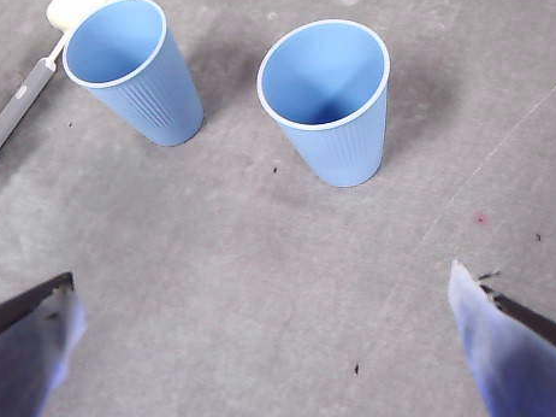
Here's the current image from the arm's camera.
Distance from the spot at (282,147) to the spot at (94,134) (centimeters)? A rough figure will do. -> Straight line: 19 cm.
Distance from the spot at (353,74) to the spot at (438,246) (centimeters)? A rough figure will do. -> Straight line: 13 cm.
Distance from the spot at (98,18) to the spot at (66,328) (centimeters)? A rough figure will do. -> Straight line: 35 cm.
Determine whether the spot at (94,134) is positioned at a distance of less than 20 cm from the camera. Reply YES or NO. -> NO
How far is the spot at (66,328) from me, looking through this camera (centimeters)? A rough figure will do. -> Depth: 12 cm.
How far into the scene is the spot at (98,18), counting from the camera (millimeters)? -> It's 412 mm away.
